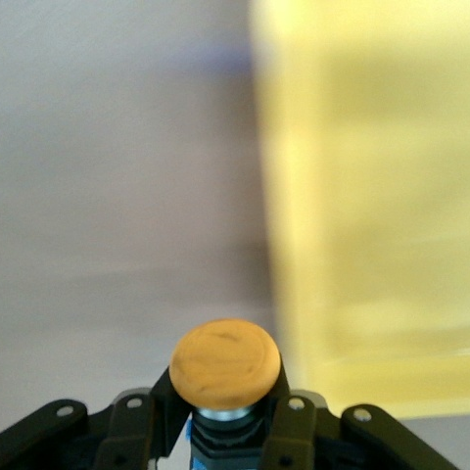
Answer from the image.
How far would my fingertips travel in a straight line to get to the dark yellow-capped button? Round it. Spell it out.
Two inches
